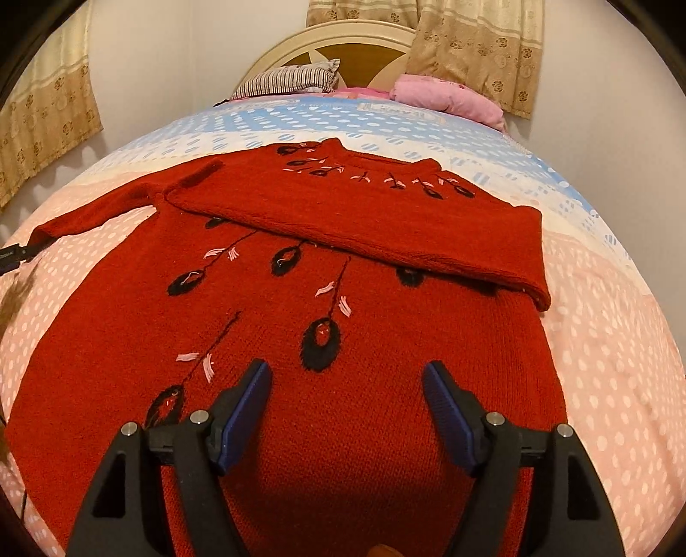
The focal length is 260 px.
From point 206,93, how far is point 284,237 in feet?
7.652

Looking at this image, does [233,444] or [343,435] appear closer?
[233,444]

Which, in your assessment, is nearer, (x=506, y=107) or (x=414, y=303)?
(x=414, y=303)

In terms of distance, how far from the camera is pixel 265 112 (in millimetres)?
656

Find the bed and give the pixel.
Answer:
(609, 364)

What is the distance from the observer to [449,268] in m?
0.161

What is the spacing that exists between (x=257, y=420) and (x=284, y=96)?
1490 millimetres

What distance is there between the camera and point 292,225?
7.39 inches

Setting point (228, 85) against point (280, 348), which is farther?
point (228, 85)

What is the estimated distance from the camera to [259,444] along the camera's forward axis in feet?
0.293

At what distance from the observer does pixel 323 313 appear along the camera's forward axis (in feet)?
0.456

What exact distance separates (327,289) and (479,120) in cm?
125.8

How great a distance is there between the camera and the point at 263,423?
9.5 cm

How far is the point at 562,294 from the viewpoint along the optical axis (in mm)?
169

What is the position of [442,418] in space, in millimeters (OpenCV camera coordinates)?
(36, 46, 87)

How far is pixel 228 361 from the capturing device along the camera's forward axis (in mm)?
113

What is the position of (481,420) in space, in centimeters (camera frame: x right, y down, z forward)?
(4.4, 4.0, 7.0)

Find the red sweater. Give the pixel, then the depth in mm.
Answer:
[343,343], 126 mm

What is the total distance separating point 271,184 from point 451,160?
0.288 meters
